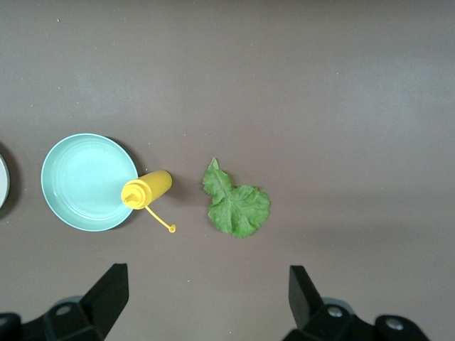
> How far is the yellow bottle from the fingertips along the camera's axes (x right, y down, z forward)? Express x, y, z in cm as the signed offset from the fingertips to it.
(-12.2, -3.0, 25.0)
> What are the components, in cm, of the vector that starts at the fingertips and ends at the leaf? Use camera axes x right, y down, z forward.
(3.1, 1.7, 39.4)
